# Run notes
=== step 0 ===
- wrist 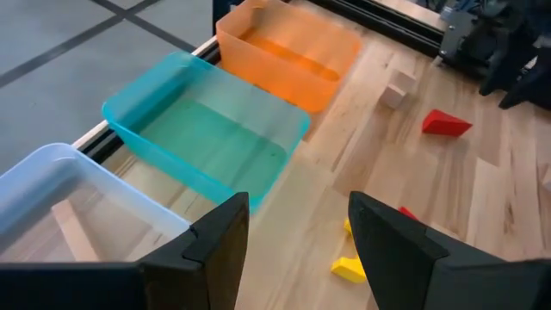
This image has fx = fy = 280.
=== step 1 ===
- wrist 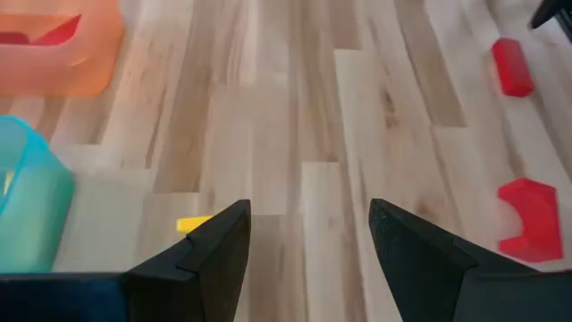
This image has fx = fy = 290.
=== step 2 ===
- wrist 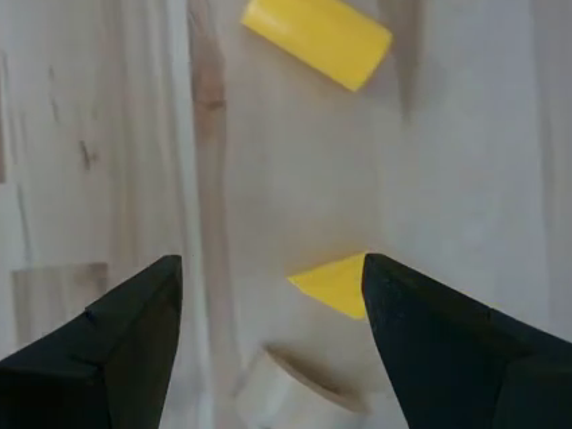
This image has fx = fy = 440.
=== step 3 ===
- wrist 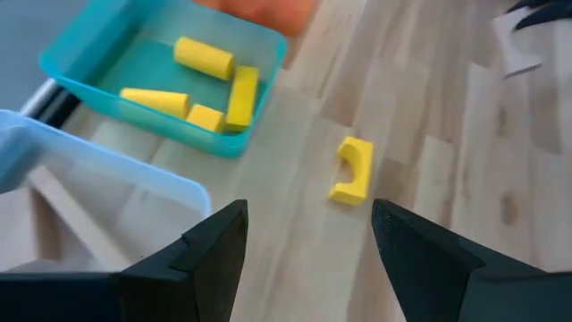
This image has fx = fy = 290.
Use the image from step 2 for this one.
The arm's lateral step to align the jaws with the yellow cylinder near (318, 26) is 0.023 metres right.
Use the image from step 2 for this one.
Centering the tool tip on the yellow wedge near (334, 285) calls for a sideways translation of 0.033 metres right.
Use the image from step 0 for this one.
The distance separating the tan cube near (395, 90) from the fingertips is 0.368 metres.
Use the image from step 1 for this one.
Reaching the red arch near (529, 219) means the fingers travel 0.194 metres right, 0.072 metres down and 0.116 metres forward.
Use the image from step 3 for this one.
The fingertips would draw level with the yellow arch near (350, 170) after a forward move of 0.189 metres.
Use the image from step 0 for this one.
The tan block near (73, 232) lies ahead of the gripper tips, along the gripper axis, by 0.112 metres.
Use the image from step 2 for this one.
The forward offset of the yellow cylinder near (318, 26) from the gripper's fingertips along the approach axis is 0.102 metres.
